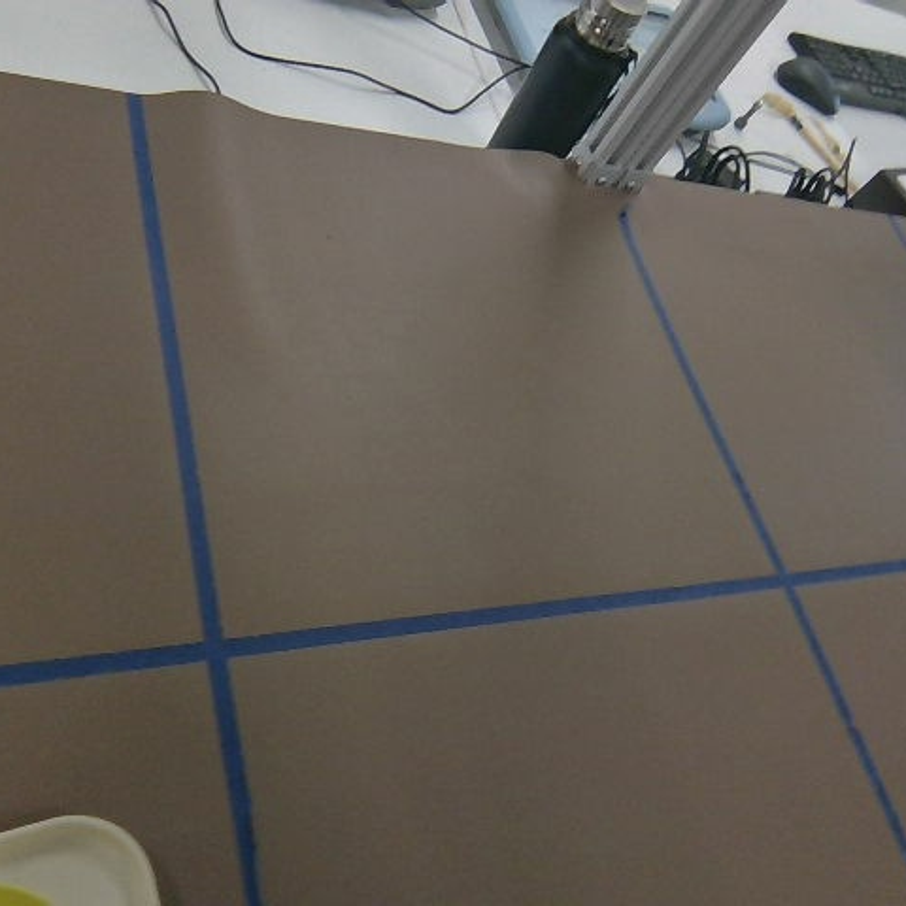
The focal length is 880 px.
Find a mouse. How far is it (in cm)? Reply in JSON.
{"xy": [803, 76], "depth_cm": 125.0}
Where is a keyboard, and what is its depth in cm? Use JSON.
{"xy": [874, 80], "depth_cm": 137.4}
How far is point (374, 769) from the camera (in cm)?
43.9
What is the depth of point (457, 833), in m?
0.439
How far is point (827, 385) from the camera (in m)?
0.757
